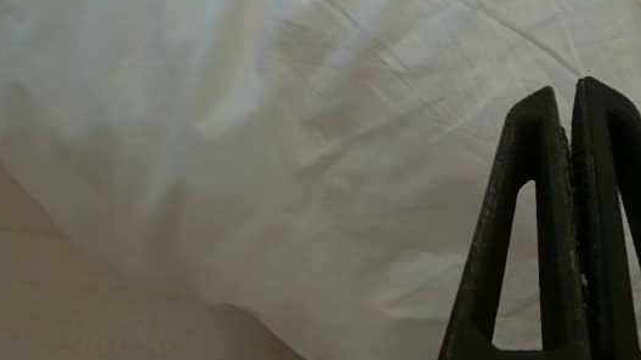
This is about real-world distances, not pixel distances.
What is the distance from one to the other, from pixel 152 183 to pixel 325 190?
130 mm

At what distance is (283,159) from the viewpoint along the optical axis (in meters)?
0.540

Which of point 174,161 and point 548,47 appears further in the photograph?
point 174,161

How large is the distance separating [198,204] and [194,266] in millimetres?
85

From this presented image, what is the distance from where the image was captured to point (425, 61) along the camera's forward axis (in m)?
0.467

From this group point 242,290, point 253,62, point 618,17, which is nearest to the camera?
point 618,17

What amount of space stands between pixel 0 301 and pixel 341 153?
2.291 feet

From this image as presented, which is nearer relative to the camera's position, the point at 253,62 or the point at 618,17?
the point at 618,17

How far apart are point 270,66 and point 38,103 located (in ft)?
0.641

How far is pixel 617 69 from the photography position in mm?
427

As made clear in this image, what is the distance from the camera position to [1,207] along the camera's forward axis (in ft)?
3.873

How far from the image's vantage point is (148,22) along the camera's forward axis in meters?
0.535

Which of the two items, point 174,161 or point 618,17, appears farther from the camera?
point 174,161

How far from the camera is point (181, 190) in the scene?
58.4 cm

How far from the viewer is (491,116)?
45.1 centimetres

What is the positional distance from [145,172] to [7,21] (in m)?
0.134

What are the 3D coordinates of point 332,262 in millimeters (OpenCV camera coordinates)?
(11, 58, 586)

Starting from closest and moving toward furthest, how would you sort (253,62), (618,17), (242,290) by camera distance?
(618,17) < (253,62) < (242,290)

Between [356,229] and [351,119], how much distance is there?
91mm

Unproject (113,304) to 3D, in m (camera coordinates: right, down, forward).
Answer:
(-0.239, 0.148, 1.036)

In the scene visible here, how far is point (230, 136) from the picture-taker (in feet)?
1.765

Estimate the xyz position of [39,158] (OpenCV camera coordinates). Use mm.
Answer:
(-206, -18, 658)

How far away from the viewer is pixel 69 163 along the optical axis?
64.3cm
